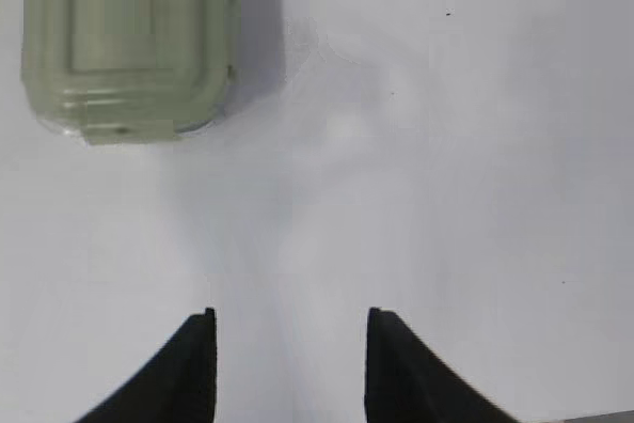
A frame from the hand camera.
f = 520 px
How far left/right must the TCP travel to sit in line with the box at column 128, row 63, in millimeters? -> 75 mm to the left, more or less.
